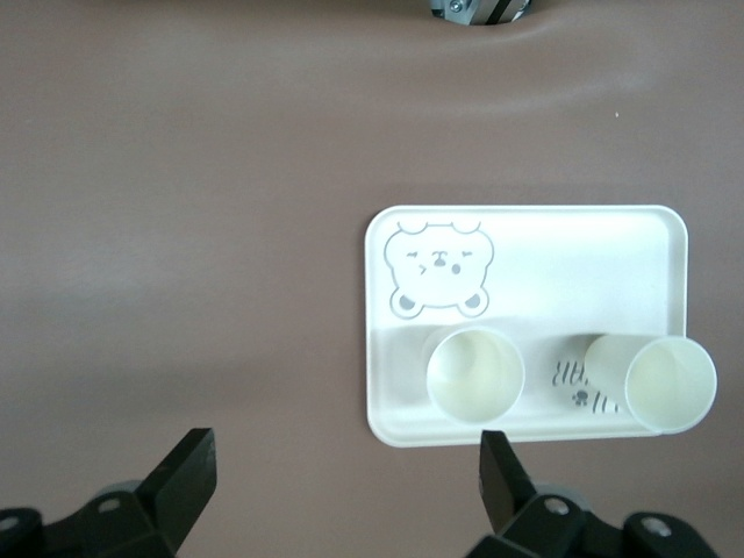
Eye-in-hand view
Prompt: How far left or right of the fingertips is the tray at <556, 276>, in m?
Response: right 0.182

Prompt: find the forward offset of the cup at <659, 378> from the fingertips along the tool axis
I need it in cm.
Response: 20.5

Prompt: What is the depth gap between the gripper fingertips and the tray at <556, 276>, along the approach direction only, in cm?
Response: 27.0

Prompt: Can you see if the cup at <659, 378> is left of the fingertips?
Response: No

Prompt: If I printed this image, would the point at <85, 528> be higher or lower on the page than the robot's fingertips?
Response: Lower

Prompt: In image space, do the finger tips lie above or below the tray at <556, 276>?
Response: Below

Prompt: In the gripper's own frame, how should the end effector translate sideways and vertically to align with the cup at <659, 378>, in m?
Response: right 0.246 / down 0.034

